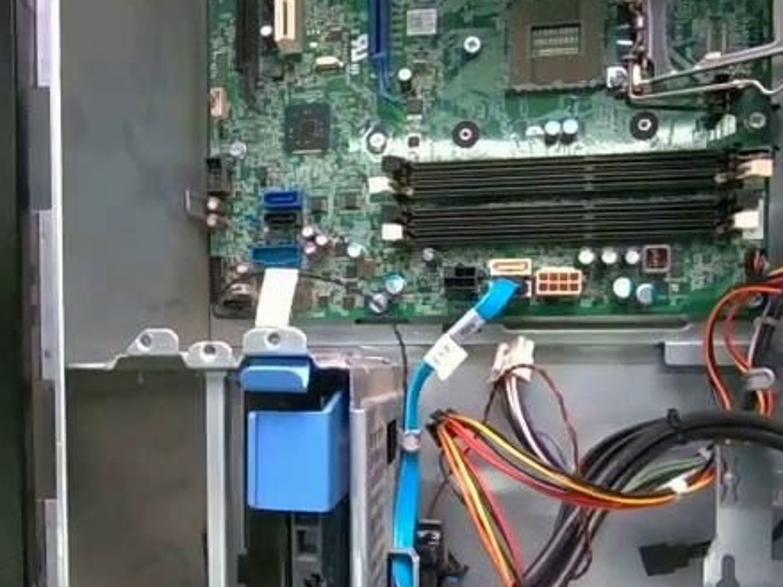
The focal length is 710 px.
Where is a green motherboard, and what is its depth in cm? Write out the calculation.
Pixel: (428, 131)
Edge pixels: (209, 135), (773, 135)
Size in the image = 773 - 209 = 564 px
True size ≈ 25.0 cm
Depth = focal length × true size / size in the image = 710 × 25.0 / 564 = 31.5 cm
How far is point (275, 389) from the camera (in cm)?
18.2
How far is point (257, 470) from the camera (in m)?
0.189
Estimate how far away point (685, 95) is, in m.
0.297
